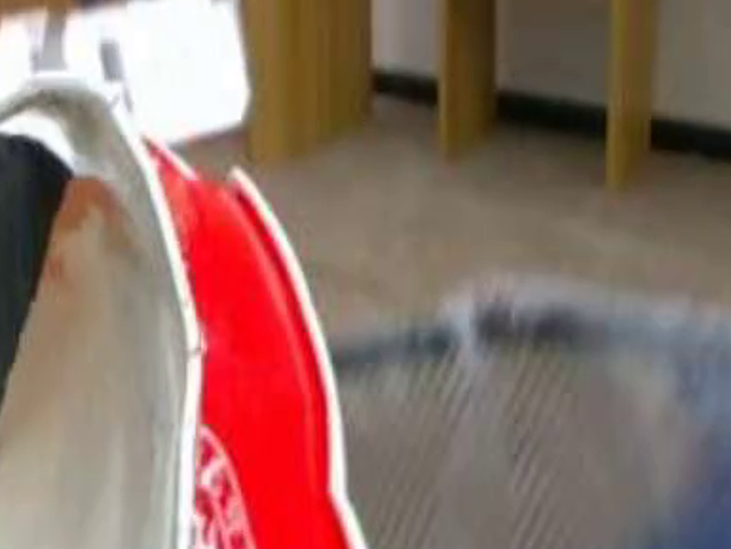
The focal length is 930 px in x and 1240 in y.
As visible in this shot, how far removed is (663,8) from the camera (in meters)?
1.78

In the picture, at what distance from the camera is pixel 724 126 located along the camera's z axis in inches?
68.92

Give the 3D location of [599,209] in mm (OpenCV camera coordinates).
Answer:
(396, -84, 1569)

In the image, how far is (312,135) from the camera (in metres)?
1.97

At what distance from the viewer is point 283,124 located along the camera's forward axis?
189.0 centimetres

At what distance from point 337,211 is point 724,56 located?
77.2 centimetres

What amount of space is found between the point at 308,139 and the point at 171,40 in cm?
170.1

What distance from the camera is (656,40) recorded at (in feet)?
5.90

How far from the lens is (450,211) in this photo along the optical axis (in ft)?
5.24

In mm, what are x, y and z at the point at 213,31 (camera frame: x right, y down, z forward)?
(-45, -54, 271)

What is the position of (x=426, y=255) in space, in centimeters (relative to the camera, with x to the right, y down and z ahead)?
(9.4, -2.5, 144.8)

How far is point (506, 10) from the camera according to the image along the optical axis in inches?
78.12

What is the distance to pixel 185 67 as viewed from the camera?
0.27 metres

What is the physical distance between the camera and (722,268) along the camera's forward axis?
4.498 ft
